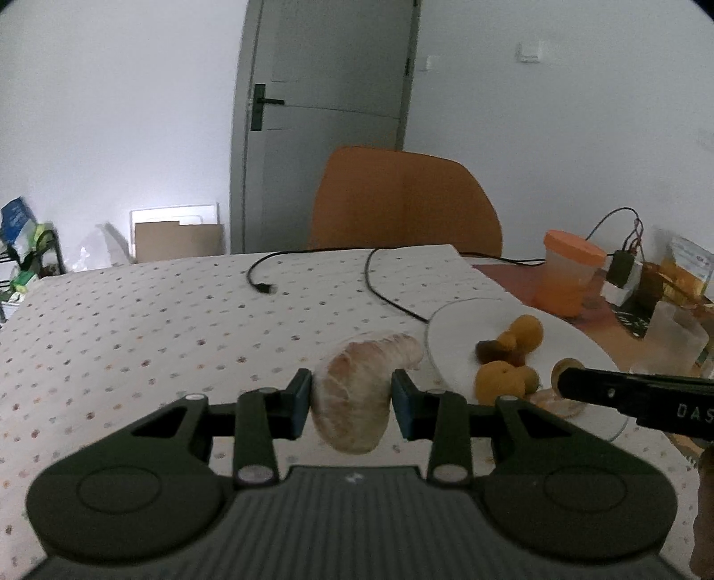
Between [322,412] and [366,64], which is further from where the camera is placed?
[366,64]

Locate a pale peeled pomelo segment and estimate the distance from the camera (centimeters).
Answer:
(362, 393), 13.8 centimeters

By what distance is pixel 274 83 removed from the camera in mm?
1272

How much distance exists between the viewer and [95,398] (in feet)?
0.640

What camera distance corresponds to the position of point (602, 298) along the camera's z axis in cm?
50.2

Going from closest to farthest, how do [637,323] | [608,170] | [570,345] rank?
[570,345] < [637,323] < [608,170]

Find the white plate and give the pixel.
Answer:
(455, 357)

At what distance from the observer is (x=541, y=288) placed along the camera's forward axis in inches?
17.36

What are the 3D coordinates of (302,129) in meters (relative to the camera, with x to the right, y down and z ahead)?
(-0.249, -0.811, 1.432)

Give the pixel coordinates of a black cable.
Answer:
(388,300)

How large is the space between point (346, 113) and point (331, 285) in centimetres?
139.0

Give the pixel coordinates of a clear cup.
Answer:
(674, 339)

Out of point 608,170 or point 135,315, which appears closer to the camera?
point 135,315

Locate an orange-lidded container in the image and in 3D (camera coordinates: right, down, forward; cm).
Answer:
[567,279], at (29.8, -2.7, 39.7)

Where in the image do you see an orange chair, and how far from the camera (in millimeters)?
(402, 205), 739 millimeters

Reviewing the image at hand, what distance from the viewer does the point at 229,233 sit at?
1.548m

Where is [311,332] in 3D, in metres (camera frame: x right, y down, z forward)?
(-0.041, 0.032, 0.315)

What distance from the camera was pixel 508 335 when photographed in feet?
0.964

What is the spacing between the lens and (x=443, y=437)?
0.076 m

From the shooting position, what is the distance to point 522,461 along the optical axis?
5.9cm

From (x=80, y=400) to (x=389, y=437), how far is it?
245 mm

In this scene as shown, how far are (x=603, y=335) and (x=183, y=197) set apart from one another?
1650 mm

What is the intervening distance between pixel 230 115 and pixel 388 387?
157.1 centimetres
